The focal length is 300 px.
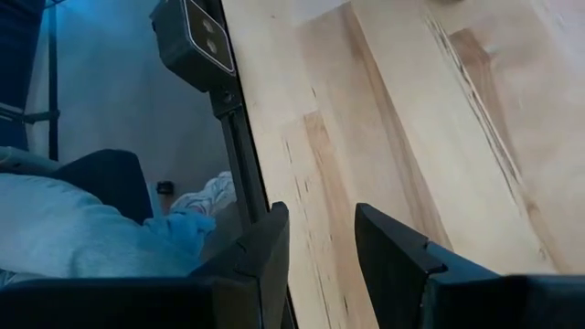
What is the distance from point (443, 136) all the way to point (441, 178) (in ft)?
0.079

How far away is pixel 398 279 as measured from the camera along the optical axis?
0.070 meters

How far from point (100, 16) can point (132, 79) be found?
22.40 inches

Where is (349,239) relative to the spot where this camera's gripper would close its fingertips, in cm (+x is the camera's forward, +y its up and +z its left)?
(6.3, -2.5, -1.9)

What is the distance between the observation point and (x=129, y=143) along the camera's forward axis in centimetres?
137.3

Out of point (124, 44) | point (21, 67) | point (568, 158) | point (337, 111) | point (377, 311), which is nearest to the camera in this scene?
point (377, 311)

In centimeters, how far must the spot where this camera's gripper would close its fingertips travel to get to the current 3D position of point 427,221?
7.9

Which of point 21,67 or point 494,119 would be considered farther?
point 21,67

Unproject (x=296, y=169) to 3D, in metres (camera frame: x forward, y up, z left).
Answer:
(0.193, -0.003, 0.001)

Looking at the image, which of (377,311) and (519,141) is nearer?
(377,311)

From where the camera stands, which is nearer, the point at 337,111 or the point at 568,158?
the point at 568,158

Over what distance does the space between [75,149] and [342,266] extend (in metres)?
1.785

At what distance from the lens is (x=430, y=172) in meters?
0.165

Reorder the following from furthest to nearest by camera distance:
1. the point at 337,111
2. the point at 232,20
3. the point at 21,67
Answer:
the point at 21,67 → the point at 232,20 → the point at 337,111

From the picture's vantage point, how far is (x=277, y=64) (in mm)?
216

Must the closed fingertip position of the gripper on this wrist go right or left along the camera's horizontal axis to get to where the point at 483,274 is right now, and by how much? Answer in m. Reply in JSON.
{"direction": "right", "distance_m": 0.027}

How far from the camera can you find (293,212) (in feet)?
0.616

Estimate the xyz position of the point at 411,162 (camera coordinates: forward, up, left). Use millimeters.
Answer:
(169, 2, -65)

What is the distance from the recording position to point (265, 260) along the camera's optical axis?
0.064m

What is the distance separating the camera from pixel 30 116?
5.614 feet

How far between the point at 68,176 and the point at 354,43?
0.773m

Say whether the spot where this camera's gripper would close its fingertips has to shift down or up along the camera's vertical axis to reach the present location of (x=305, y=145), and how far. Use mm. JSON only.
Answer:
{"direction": "up", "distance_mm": 31}

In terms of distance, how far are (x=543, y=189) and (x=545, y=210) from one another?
0.034ft

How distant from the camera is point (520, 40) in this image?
0.534ft

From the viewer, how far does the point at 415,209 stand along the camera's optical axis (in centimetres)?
16.3

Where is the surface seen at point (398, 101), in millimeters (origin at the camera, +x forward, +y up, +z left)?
(179, 39, -61)

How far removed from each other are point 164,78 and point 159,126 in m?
0.241
